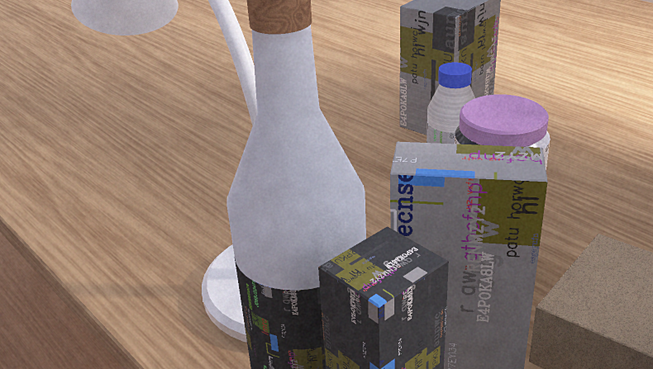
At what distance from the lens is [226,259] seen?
631 millimetres

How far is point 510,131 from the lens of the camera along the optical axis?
0.528 metres

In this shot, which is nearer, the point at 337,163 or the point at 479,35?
the point at 337,163

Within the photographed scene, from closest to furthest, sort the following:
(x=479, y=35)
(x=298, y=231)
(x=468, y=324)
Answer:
(x=298, y=231), (x=468, y=324), (x=479, y=35)

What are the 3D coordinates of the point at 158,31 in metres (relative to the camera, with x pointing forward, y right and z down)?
(1.187, -0.273, -0.248)

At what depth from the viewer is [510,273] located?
1.447 ft

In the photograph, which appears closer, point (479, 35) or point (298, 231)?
point (298, 231)

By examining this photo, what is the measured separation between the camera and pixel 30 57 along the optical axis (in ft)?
3.668

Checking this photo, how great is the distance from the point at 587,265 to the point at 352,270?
28.3 cm

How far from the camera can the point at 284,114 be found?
0.358m

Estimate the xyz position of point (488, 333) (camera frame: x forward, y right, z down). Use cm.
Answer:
(46.9, 10.4, 9.6)

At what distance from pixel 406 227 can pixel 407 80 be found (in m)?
0.414

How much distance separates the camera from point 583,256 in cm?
55.2

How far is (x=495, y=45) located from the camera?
83.5cm

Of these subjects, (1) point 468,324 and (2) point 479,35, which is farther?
(2) point 479,35

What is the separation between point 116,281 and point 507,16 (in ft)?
2.592

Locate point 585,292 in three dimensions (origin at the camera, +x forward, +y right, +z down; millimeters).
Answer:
(517, 184, 77)

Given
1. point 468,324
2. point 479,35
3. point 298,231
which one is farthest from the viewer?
point 479,35

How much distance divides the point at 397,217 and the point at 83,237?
0.386 metres

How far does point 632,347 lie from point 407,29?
1.430 feet

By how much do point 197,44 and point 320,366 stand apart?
2.625ft

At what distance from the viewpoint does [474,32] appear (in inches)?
30.99

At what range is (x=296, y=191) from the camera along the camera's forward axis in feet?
1.202
